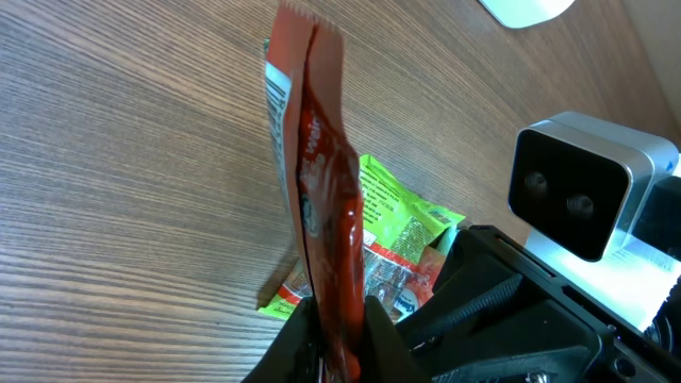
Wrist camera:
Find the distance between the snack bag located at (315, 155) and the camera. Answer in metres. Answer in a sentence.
The depth of the snack bag located at (315, 155) is 0.072 metres.
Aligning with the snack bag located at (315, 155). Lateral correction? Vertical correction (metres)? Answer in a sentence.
The horizontal and vertical correction to target the snack bag located at (315, 155) is 0.005 metres left and 0.047 metres up.
